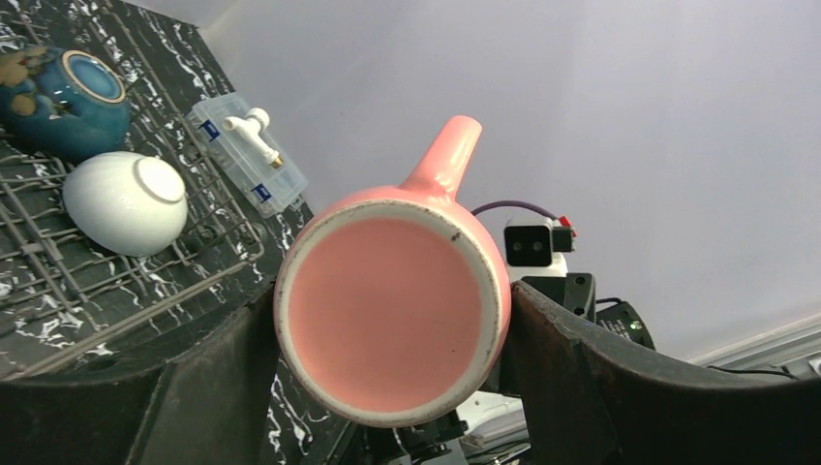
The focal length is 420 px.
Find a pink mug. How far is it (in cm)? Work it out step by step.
Pixel: (391, 295)
Edges: (296, 376), (490, 236)
Size in the image = sqrt((490 - 296)^2 + (376 - 236)^2) = 239 px
Real size ≈ 6.3 cm
Distance from the camera = focal length * real size / size in the image = 420 * 6.3 / 239 = 11.1 cm
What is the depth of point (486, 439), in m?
0.884
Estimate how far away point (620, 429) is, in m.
0.068
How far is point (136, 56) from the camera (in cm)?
61.1
